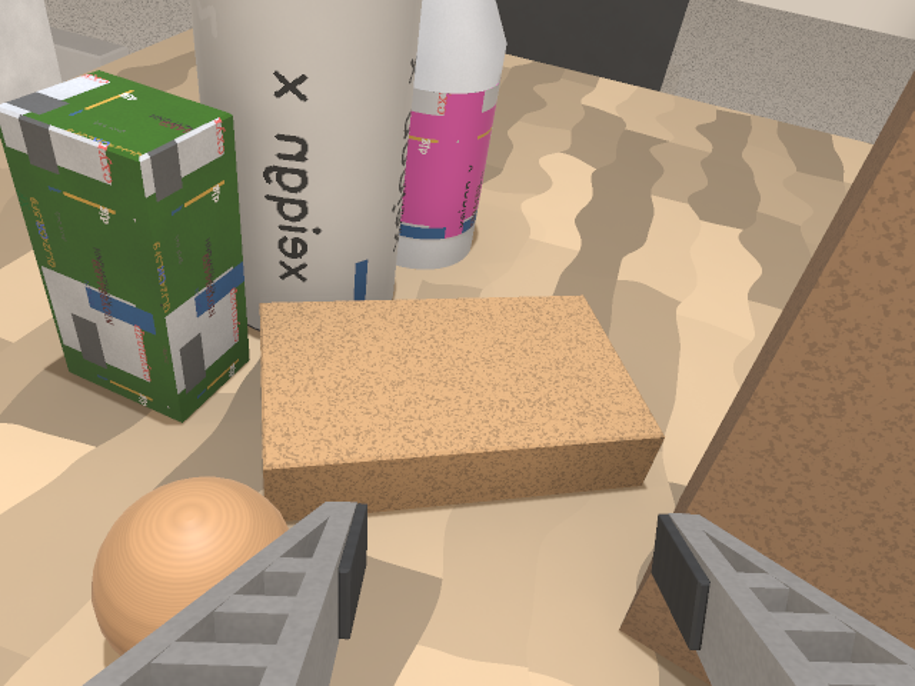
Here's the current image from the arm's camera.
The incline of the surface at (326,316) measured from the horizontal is 0 deg.
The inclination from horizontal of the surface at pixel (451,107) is 90 deg.
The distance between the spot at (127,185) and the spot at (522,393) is 12.0 cm.
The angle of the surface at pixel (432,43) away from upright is 25 deg.
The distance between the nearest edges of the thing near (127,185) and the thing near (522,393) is 0.4 cm.
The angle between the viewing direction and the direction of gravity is 50 deg.
